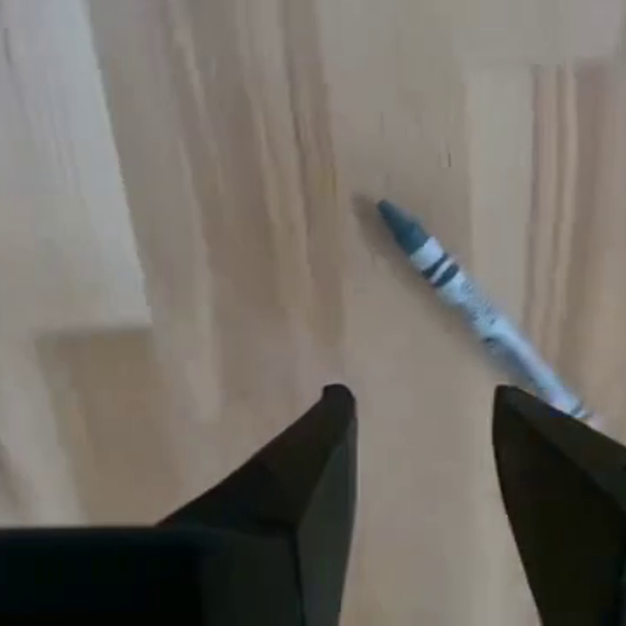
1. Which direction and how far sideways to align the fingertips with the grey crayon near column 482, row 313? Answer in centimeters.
1.8 cm right
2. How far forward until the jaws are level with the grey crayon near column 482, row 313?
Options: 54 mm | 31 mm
54 mm
